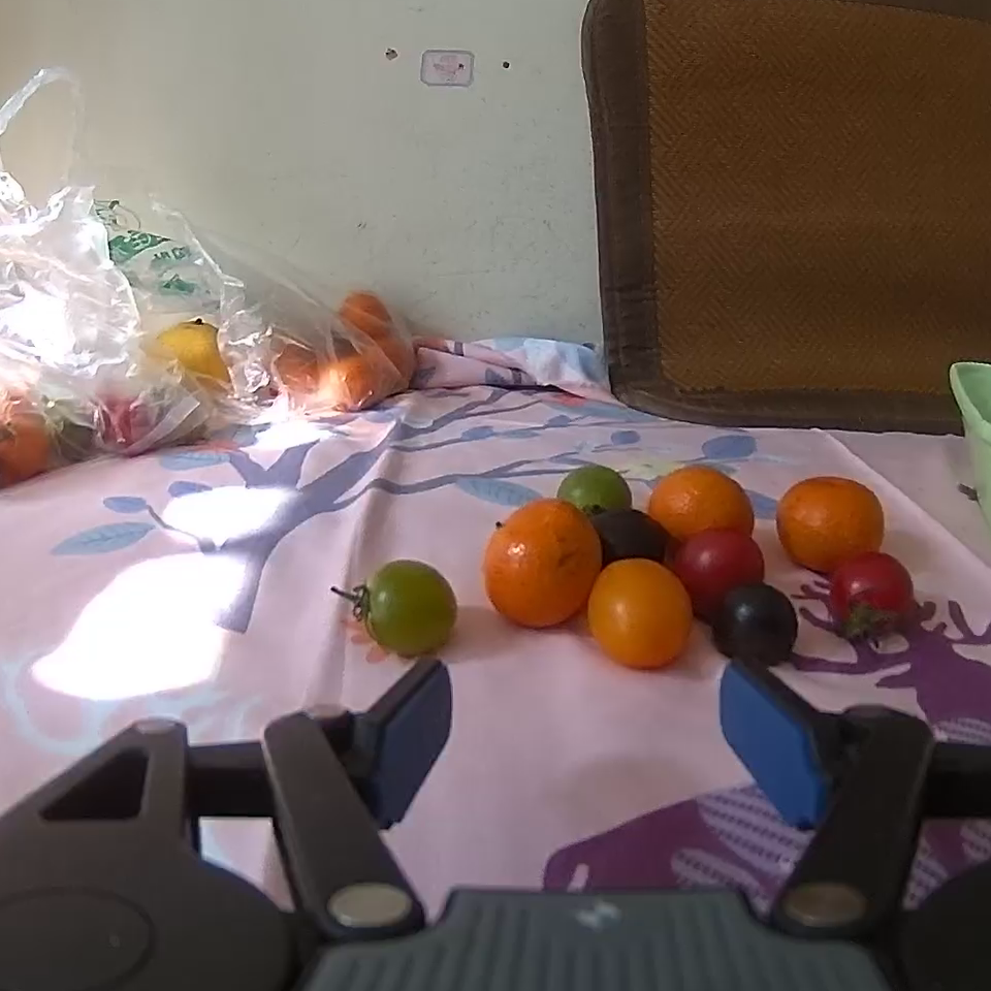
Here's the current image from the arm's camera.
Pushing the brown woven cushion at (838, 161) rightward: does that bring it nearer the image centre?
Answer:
No.
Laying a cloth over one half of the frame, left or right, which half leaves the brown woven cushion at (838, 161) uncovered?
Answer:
Left.
